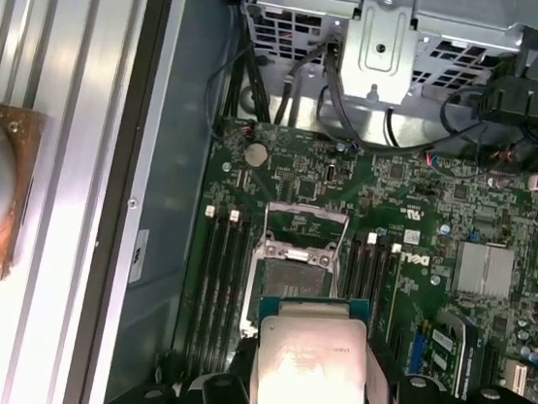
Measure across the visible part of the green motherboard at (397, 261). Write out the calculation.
Physical size ≈ 29.9 cm
Endpoints: (191, 246), (537, 272)
Apparent size = √((537 - 191)² + (272 - 246)²) = 347 px
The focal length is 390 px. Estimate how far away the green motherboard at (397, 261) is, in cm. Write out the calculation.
Distance = focal length · physical size / apparent size = 390 · 29.9 / 347 = 33.6 cm
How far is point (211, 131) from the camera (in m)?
0.32
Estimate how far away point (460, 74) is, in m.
0.31
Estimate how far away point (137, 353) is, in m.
0.25
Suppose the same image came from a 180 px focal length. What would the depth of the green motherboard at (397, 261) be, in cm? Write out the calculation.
Distance = focal length · physical size / apparent size = 180 · 29.9 / 347 = 15.5 cm
